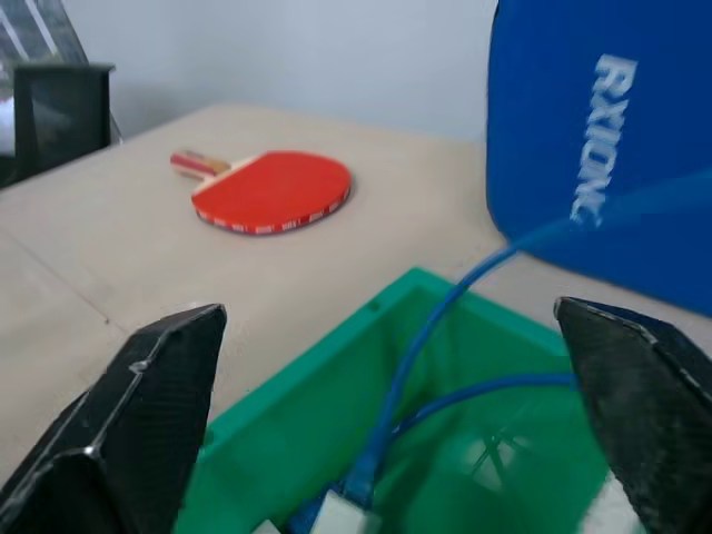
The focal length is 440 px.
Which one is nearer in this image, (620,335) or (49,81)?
(620,335)

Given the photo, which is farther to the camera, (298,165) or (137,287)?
(298,165)

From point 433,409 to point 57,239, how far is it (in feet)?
1.446

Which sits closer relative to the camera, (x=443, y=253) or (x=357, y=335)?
(x=357, y=335)

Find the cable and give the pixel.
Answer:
[421,338]

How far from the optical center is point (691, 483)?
0.207 ft

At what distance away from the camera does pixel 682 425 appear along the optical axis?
0.062 metres

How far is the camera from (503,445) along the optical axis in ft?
0.639

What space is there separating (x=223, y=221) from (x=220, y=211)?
19 mm

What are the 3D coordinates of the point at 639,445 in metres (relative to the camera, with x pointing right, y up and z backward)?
(0.047, -0.029, -0.071)

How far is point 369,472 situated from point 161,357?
13.3 cm

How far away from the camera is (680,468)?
63 mm

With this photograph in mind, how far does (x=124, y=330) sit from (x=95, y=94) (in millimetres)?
776

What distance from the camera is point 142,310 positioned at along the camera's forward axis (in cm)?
34.0

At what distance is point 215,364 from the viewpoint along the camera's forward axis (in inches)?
3.60

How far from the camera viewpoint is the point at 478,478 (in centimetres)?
19.2

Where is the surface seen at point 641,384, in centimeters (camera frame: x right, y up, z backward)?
(4.7, -1.9, -7.1)

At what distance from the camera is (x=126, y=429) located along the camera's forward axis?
0.198ft
